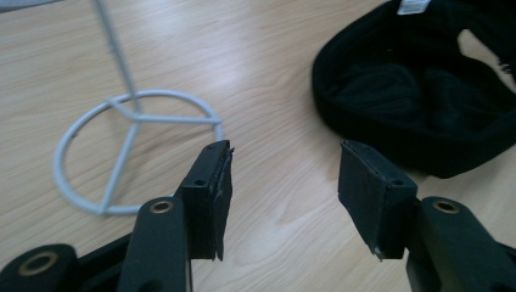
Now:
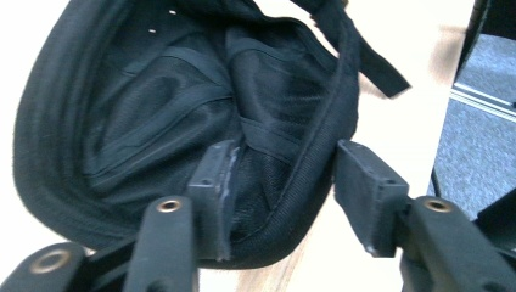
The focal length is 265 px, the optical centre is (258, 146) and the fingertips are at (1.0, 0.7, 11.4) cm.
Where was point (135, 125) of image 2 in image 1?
[359, 94]
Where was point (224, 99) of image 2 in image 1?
[419, 99]
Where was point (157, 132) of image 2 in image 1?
[373, 101]
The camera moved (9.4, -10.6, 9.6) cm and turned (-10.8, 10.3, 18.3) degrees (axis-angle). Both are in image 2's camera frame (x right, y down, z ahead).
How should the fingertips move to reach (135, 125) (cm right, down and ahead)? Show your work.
Match in image 1: (359, 94)
Lens distortion: small
Corrected for the turn = (359, 94) rotated by (10.8, -10.3, -18.3) degrees = (283, 21)
Shift in x = 283 - 135 = 148 px
Pixels from centre = 283 - 258 = 25 px
Depth = (focal length × move right - pixels from centre × move ahead) / shift = (265 × 9.4 - 25 × 9.6) / 148 = (2491 - 240) / 148 = 2251 / 148 = 15.2 cm
Right of the camera = (x - centre x) × depth / focal length = (135 - 258) × 15.2 / 265 = -7.1 cm
Down from the camera = (y - centre y) × depth / focal length = (125 - 146) × 15.2 / 265 = -1.2 cm
From the fingertips = (right, down, depth) - fingertips = (-7.1, -1.2, 15.2) - (1.0, 0.7, 11.4) = (-8.1, -1.9, 3.8) cm
Is that point where the fingertips would close? no
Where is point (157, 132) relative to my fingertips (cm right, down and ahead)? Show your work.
Match in image 1: (373, 101)
Lens distortion: small
Corrected for the turn = (373, 101) rotated by (10.8, -10.3, -18.3) degrees = (298, 25)
Shift in x = 298 - 157 = 141 px
Pixels from centre = 298 - 258 = 40 px
Depth = (focal length × move right - pixels from centre × move ahead) / shift = (265 × 9.4 - 40 × 9.6) / 141 = (2491 - 384) / 141 = 2107 / 141 = 14.9 cm
Right of the camera = (x - centre x) × depth / focal length = (157 - 258) × 14.9 / 265 = -5.7 cm
Down from the camera = (y - centre y) × depth / focal length = (132 - 146) × 14.9 / 265 = -0.8 cm
From the fingertips = (right, down, depth) - fingertips = (-5.7, -0.8, 14.9) - (1.0, 0.7, 11.4) = (-6.7, -1.5, 3.5) cm
Is that point where the fingertips would close? no
